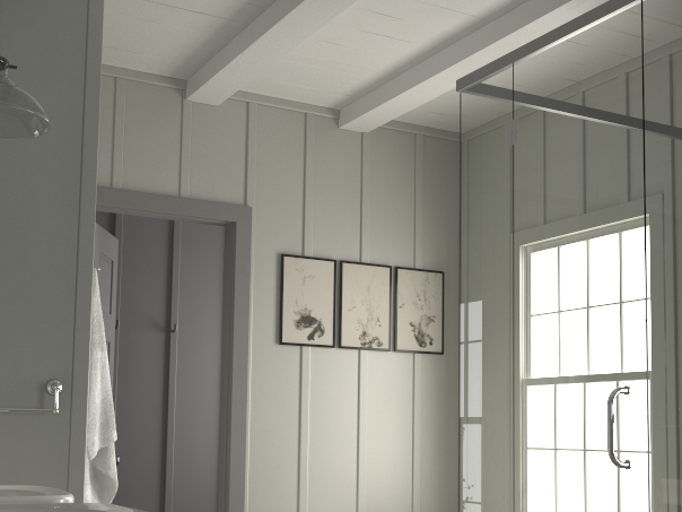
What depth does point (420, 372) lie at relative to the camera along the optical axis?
538 cm

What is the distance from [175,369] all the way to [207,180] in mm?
1577

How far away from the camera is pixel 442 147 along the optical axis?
567 cm

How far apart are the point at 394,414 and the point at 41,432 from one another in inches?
90.1

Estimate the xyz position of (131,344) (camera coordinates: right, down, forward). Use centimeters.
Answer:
(-126, 53, 599)

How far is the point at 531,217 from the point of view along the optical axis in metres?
3.22

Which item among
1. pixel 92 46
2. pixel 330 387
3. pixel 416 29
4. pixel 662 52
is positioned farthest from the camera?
pixel 330 387

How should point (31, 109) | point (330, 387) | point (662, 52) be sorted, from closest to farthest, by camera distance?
point (31, 109) < point (662, 52) < point (330, 387)

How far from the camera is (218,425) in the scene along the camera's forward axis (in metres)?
6.17

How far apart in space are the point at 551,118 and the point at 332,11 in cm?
113

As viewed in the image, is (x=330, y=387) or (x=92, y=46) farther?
(x=330, y=387)

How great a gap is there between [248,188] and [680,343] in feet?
9.36

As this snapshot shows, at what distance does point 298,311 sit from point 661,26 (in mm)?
2681

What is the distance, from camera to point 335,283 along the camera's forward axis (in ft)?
17.1

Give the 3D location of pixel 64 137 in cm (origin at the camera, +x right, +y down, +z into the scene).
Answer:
(-98, -42, 361)

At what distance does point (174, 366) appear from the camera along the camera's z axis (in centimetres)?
608

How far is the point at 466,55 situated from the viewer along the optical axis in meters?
4.35

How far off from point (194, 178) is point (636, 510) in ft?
9.59

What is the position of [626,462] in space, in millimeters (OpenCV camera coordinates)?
(788, 570, 2710)

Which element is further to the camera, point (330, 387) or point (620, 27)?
point (330, 387)

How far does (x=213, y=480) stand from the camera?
610 cm

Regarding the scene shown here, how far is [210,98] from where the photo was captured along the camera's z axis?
195 inches

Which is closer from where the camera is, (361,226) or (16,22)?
(16,22)
